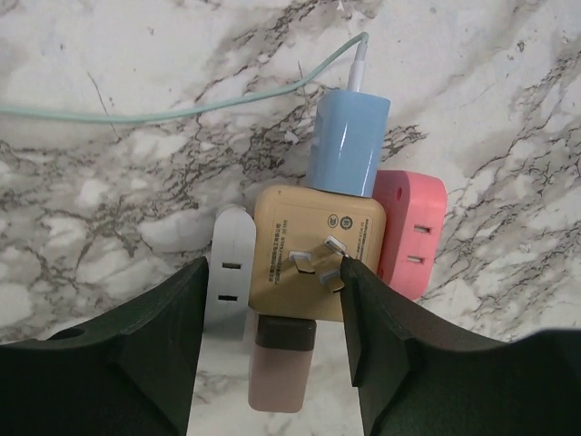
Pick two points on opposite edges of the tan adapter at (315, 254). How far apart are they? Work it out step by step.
True size: about 5.5 cm
Edges: (308, 318), (323, 192)
Size in the image = sqrt((323 - 308)^2 + (318 - 192)^2) = 127 px
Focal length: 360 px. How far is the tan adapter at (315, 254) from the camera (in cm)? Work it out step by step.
Depth = focal length * true size / size in the image = 360 * 5.5 / 127 = 15.6 cm
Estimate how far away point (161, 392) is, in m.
0.089
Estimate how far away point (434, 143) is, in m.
0.237
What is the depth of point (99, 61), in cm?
18.2
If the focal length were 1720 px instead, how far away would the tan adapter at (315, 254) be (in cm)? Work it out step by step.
Depth = focal length * true size / size in the image = 1720 * 5.5 / 127 = 74.5 cm
